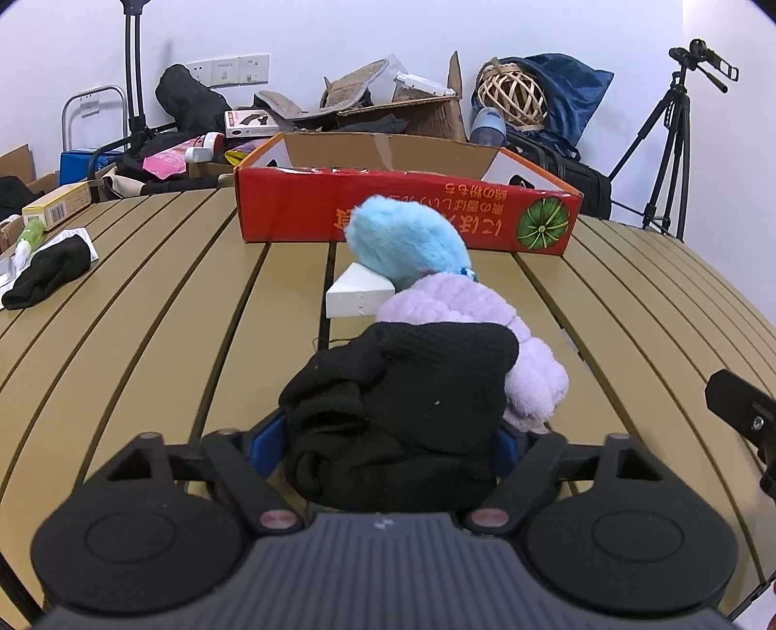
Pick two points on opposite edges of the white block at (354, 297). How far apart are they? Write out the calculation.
Physical size ≈ 4.0 cm
Opposite edges: (336, 318), (377, 273)
Size in pixels = √((377 − 336)² + (318 − 273)²) = 61 px
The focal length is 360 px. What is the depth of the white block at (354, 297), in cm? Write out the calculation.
Distance from the camera = focal length × physical size ÷ size in pixels = 360 × 4.0 ÷ 61 = 23.6 cm
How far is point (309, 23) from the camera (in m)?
0.712
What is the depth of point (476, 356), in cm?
12.4
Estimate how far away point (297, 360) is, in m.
0.199
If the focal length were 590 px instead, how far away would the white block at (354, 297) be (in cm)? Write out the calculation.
Distance from the camera = focal length × physical size ÷ size in pixels = 590 × 4.0 ÷ 61 = 38.7 cm
